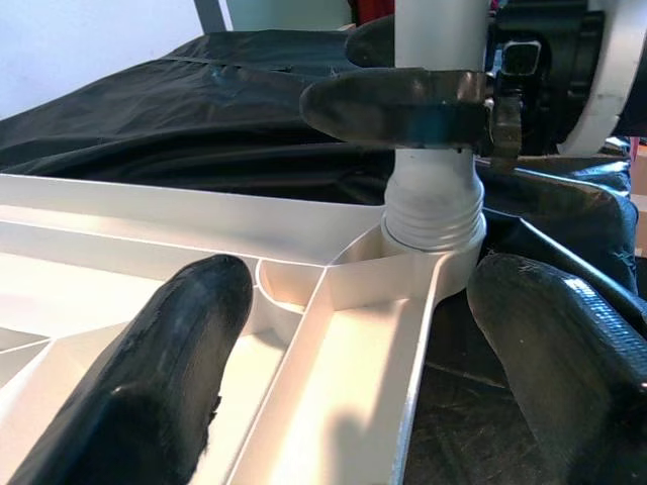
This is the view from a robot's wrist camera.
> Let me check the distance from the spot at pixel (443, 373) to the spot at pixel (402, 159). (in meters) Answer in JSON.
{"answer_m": 0.11}
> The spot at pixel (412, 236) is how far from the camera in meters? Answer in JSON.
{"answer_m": 0.22}
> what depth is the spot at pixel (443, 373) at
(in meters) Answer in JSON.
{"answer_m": 0.20}
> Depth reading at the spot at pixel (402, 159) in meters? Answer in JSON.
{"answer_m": 0.21}
